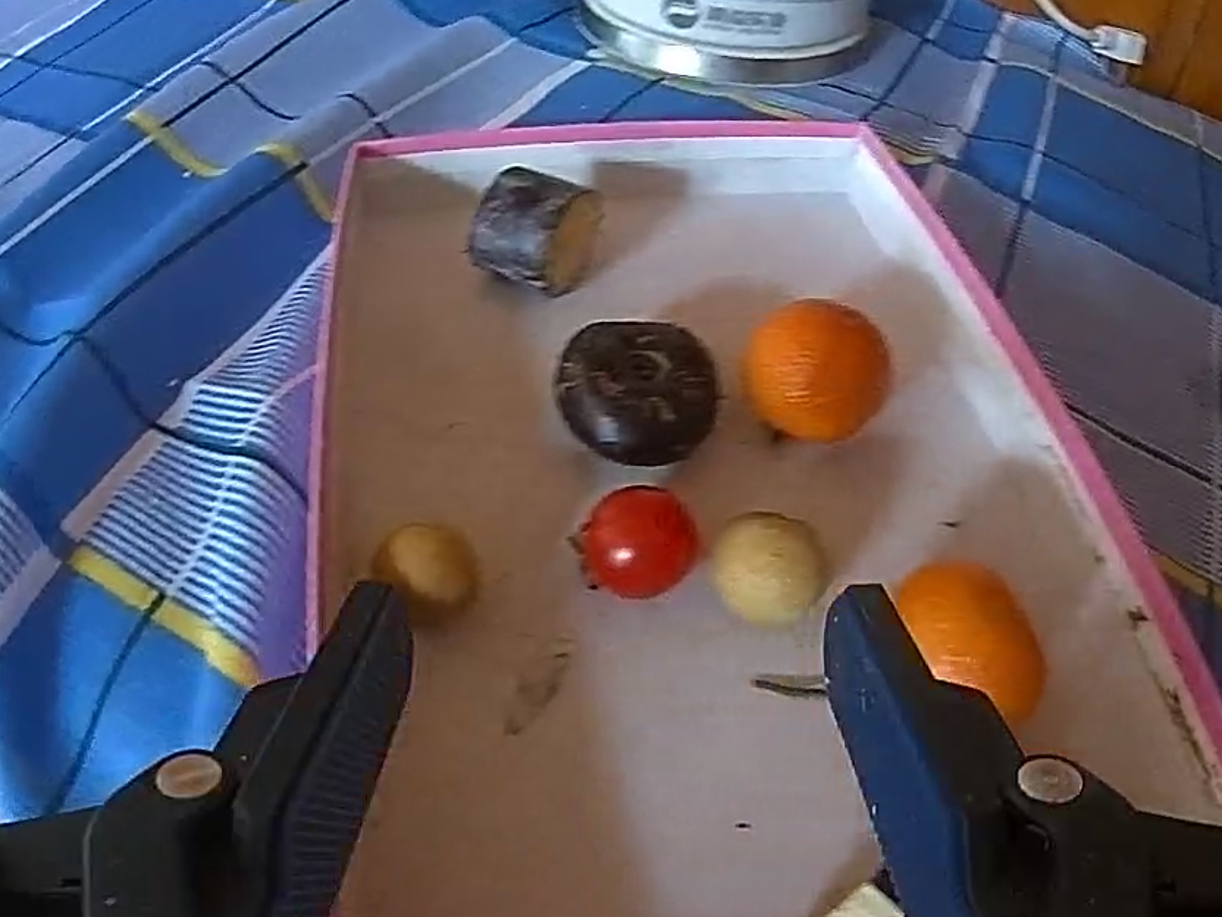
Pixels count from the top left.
The pink-rimmed tray appears at a camera distance of 240 millimeters.
The breadth of the tomato is about 27 millimeters.
The depth at the tomato is 195 millimeters.
